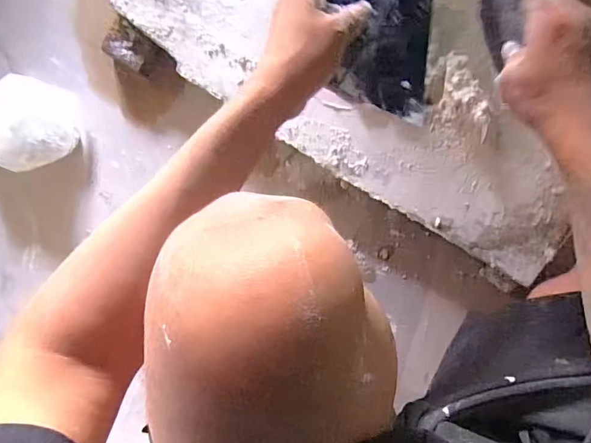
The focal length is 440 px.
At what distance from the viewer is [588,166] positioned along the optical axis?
323mm

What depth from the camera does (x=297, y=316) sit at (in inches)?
7.15

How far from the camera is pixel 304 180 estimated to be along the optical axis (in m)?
0.594

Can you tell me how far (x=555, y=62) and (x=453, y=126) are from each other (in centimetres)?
19.2

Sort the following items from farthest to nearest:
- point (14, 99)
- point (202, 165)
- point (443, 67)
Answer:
point (14, 99) → point (443, 67) → point (202, 165)

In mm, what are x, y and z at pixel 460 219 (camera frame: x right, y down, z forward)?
(210, -1, 544)

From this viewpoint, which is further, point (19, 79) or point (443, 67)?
point (19, 79)

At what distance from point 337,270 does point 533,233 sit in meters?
0.454

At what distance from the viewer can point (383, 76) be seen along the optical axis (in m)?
0.390

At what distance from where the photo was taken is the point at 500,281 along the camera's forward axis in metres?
0.565

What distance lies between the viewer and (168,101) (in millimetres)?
580

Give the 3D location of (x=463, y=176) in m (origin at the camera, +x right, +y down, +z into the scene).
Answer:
(0.210, -0.054, 0.541)

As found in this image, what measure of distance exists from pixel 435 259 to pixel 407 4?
32.7 cm

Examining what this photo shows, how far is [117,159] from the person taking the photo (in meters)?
0.605

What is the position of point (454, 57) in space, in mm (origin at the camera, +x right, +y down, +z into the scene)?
(185, -187, 515)

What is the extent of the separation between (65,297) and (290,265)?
16.9 cm

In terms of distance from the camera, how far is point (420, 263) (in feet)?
1.945

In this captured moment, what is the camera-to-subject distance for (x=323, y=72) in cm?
34.9

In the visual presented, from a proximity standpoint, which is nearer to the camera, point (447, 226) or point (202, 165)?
point (202, 165)

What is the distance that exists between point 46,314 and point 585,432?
457 millimetres

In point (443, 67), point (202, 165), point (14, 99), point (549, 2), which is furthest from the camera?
point (14, 99)

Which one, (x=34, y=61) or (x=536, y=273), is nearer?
(x=536, y=273)

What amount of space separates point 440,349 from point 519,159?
0.899ft
